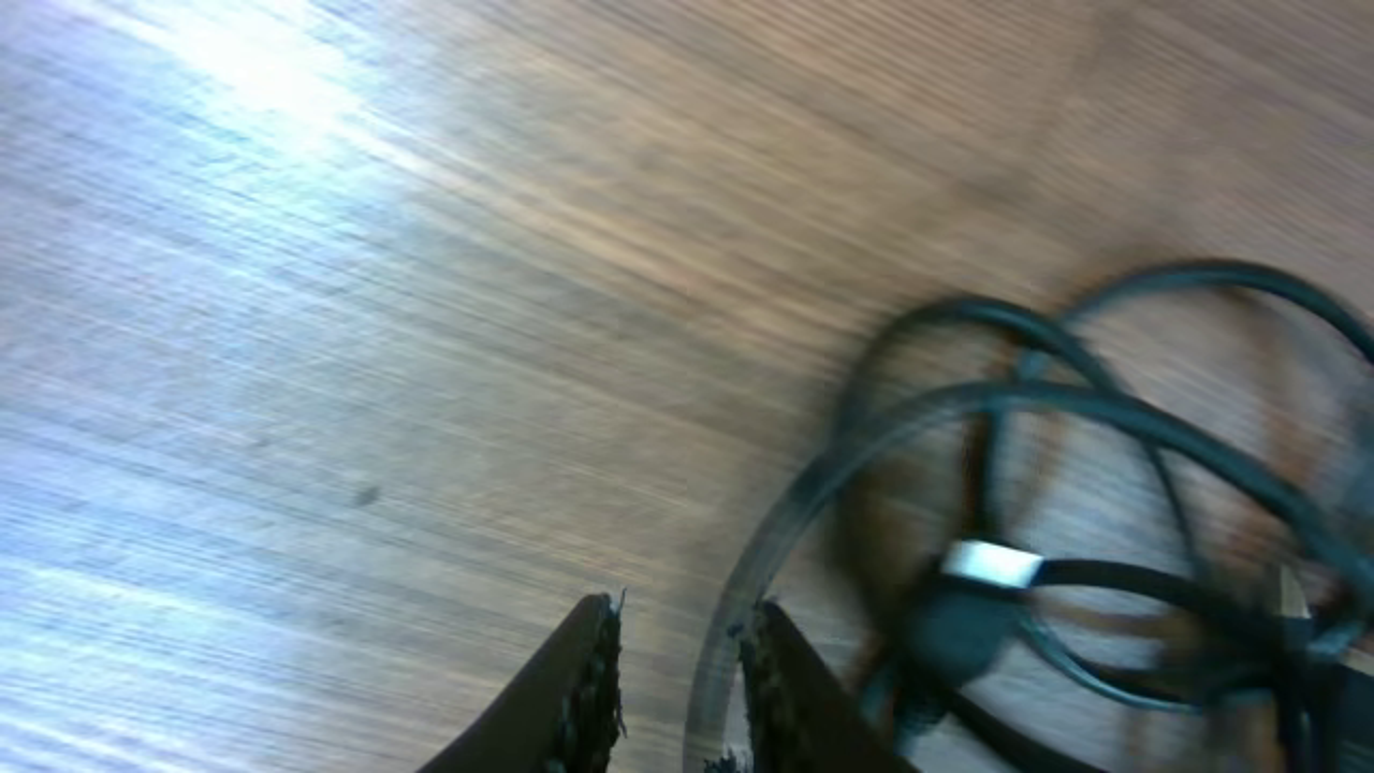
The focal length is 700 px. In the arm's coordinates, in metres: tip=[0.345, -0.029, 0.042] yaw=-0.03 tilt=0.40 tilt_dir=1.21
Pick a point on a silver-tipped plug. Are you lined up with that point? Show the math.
Silver-tipped plug: at (988, 567)
Going straight down, the gripper lands at: (649, 525)
Gap right in the image ~ 0.078 m
Gap up in the image ~ -0.013 m
Image right, in the arm's axes = (cos(yaw), sin(yaw)) = (cos(-0.03), sin(-0.03)) = (1.000, -0.030)
Image up, in the arm's axes = (-sin(yaw), cos(yaw)) = (0.030, 1.000)
Move = gap right * image right + gap up * image up = 0.078 * (1.000, -0.030) + (-0.013) * (0.030, 1.000) = (0.078, -0.015) m
Goal = tip + move = (0.345, -0.029) + (0.078, -0.015) = (0.423, -0.044) m
Length of the move = sqrt(0.078**2 + (-0.015)**2) = 0.079 m
Lined up (within 0.02 m)? 0.079 >= 0.02, so no
